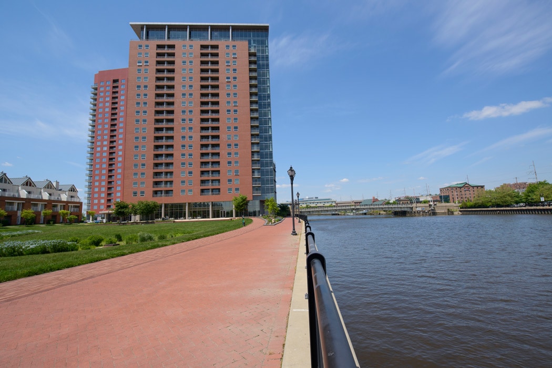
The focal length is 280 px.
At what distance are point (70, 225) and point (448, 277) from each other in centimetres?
6482

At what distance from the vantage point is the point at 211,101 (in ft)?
223

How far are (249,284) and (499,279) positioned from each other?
8.92 meters

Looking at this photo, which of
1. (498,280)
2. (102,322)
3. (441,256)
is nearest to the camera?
(102,322)

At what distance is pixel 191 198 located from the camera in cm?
6450

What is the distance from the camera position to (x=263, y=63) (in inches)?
2968

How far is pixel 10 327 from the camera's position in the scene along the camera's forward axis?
5.21 m

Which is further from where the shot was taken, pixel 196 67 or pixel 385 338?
pixel 196 67

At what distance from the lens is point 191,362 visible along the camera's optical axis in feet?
12.4

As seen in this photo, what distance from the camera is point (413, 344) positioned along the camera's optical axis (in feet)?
17.9

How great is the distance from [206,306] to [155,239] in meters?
17.1

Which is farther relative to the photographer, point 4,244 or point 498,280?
point 4,244

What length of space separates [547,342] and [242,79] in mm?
71328

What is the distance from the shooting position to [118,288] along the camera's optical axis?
755cm

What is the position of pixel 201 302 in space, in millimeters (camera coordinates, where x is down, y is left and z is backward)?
(2622, 1657, -6102)

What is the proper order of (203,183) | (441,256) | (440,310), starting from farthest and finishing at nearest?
1. (203,183)
2. (441,256)
3. (440,310)

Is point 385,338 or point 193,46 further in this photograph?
point 193,46

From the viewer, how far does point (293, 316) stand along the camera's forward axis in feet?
15.9

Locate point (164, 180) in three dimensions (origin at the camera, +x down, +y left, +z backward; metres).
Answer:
(-0.92, 26.02, -64.56)

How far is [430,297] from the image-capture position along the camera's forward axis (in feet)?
26.0

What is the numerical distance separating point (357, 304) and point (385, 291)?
151 cm

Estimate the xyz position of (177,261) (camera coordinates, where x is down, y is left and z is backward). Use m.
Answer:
(3.17, 4.01, -11.29)

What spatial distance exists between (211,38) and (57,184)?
5981 cm
